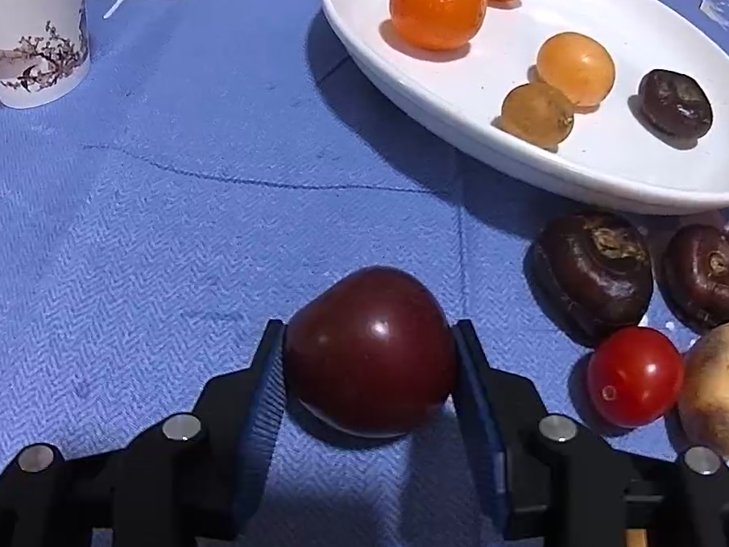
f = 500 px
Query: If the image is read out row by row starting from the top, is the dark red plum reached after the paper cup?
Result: yes
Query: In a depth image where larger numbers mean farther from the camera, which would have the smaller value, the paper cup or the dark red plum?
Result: the dark red plum
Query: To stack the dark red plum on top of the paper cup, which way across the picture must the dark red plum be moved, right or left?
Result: left
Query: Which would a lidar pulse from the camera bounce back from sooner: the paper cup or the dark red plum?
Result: the dark red plum
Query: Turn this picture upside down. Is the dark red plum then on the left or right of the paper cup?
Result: left
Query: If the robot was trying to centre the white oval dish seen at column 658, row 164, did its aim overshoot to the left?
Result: yes
